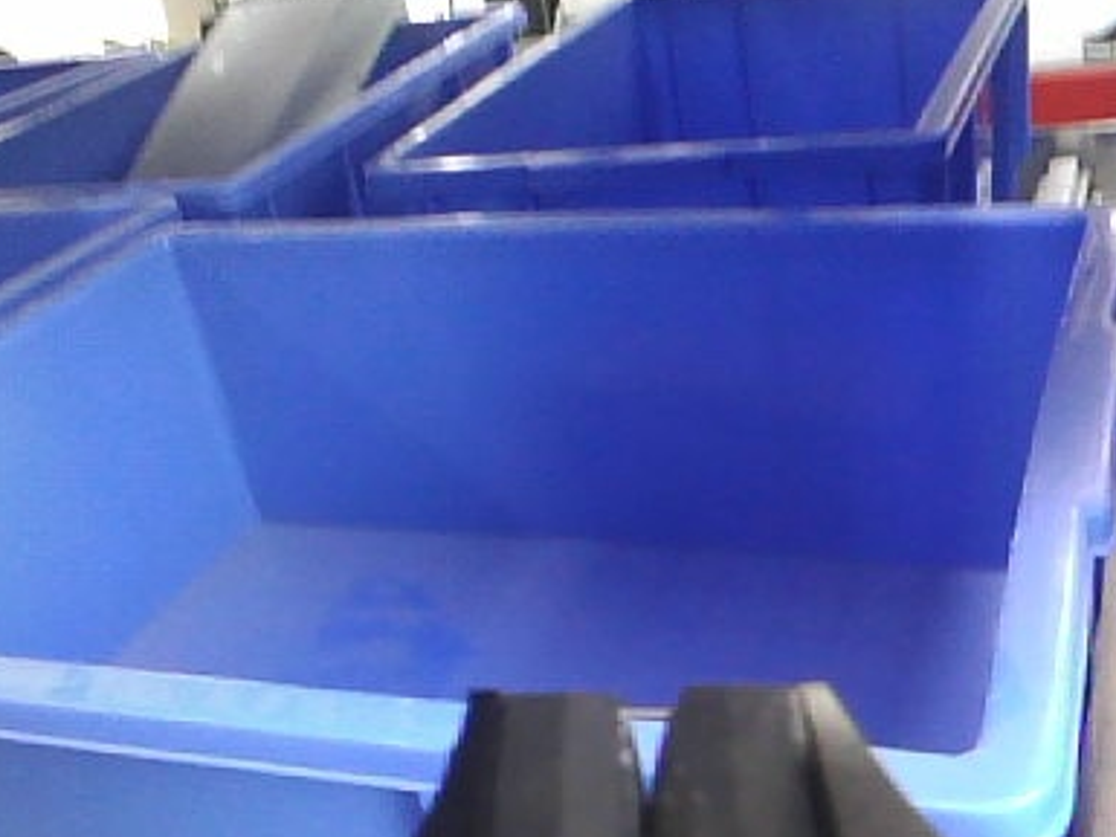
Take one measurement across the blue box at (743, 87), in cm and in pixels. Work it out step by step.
Actual size ~ 40.2 cm
Endpoints: (464, 98), (1026, 76)
Size in pixels = sqrt((1026 - 464)**2 + (98 - 76)**2) = 562 px
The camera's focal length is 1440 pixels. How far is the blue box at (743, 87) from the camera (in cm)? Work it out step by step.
Depth = focal length * actual size / size in pixels = 1440 * 40.2 / 562 = 103.0 cm
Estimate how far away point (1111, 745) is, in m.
0.536
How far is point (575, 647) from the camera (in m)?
0.623
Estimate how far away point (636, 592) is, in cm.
65.3
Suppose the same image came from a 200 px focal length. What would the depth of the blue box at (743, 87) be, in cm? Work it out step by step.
Depth = focal length * actual size / size in pixels = 200 * 40.2 / 562 = 14.3 cm
